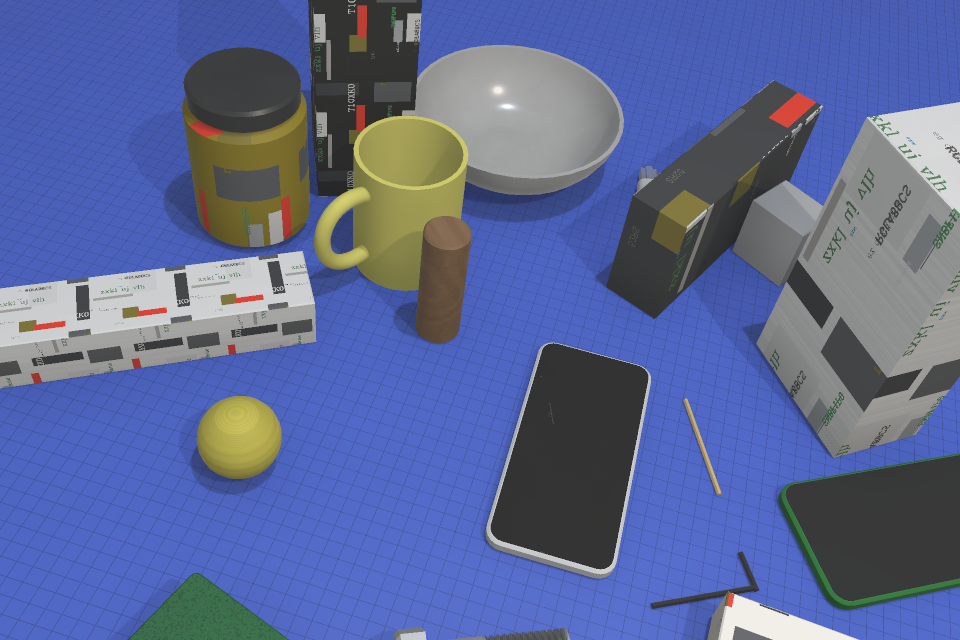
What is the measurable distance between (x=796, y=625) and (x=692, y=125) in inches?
17.05

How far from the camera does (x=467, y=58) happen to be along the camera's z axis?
2.470 ft

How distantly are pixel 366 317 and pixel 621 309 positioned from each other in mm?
167

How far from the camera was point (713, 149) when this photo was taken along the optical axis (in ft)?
2.102

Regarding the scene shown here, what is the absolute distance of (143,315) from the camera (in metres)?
0.563

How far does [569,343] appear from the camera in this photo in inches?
24.82

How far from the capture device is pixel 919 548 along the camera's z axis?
0.548 meters

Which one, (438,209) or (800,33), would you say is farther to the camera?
(800,33)

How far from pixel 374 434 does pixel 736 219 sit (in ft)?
0.947

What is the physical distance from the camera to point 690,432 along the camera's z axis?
0.594 m

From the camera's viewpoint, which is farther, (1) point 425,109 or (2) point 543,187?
(1) point 425,109

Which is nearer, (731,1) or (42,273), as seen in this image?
(42,273)

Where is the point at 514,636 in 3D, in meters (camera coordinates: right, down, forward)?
(0.016, 0.151, 0.475)

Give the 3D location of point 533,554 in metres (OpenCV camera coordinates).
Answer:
(0.028, 0.123, 0.523)

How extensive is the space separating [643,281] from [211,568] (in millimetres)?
314

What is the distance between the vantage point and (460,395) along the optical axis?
0.595 metres

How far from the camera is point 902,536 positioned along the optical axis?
552 mm

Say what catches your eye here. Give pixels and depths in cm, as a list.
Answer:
- ball [239,437]: 51.2 cm
- hex key [716,593]: 52.3 cm
